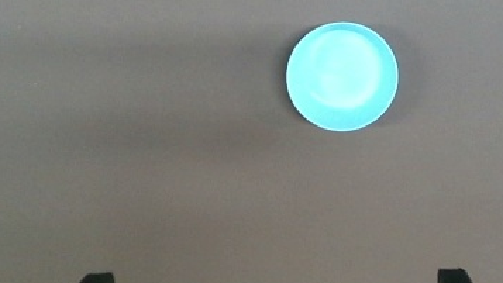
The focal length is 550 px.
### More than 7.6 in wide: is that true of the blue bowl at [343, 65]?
No.

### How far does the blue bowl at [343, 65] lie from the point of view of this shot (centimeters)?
61.4

